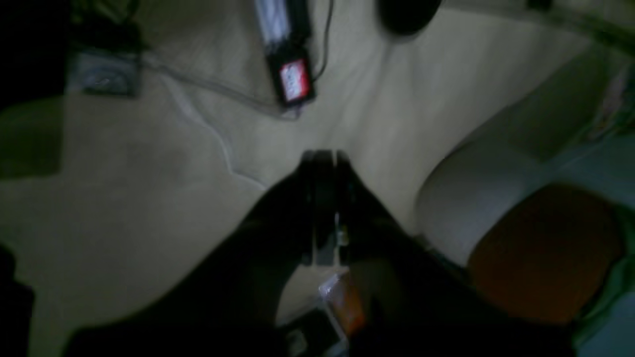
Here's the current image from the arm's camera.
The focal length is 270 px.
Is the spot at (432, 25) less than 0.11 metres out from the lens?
Nope
